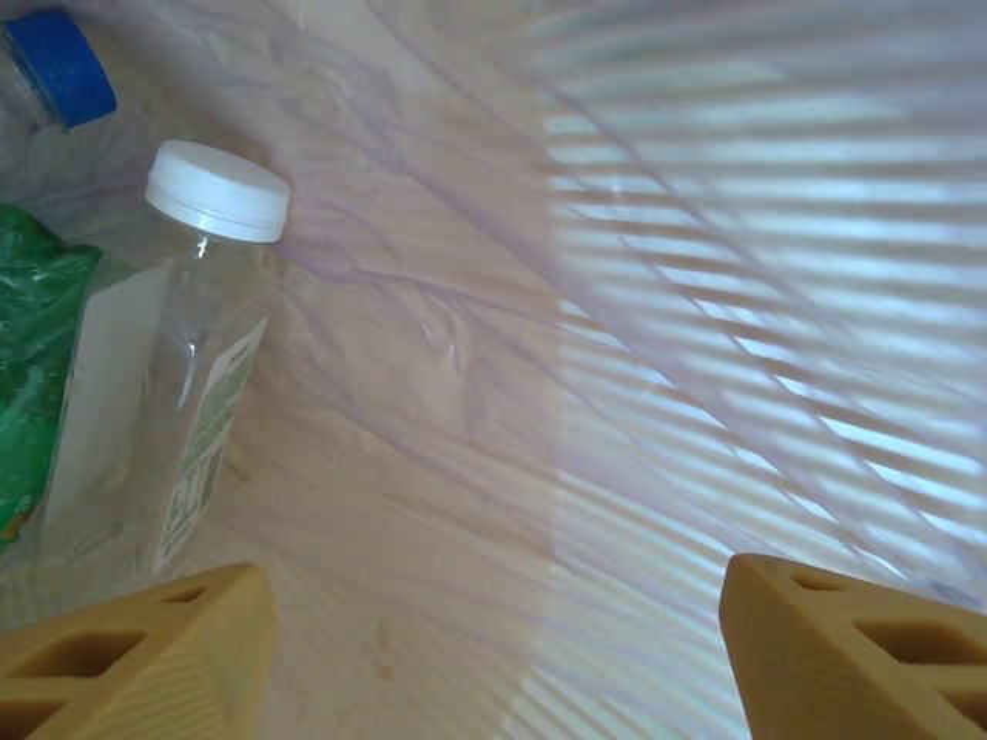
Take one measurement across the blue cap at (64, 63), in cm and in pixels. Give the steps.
Real span ≈ 1.9 cm
Opposite edges: (34, 82), (90, 47)
Apparent span = sqrt((90 - 34)^2 + (82 - 47)^2) = 66 px
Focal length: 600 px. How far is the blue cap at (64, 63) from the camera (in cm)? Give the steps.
Distance from the camera = focal length * real span / apparent span = 600 * 1.9 / 66 = 17.3 cm
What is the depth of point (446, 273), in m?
0.152
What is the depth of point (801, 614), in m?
0.072
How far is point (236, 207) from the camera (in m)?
0.177
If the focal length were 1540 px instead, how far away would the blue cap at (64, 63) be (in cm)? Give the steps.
Distance from the camera = focal length * real span / apparent span = 1540 * 1.9 / 66 = 44.3 cm
